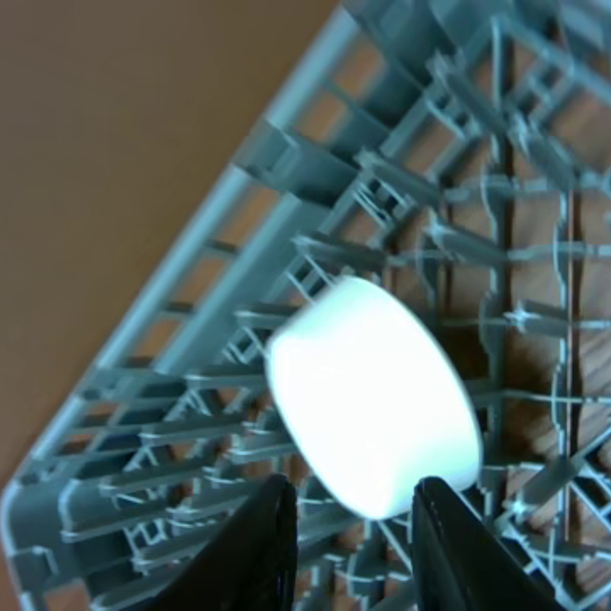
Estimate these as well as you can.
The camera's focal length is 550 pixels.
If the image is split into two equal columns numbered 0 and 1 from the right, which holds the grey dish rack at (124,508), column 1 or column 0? column 1
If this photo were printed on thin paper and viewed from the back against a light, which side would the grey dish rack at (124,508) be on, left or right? right
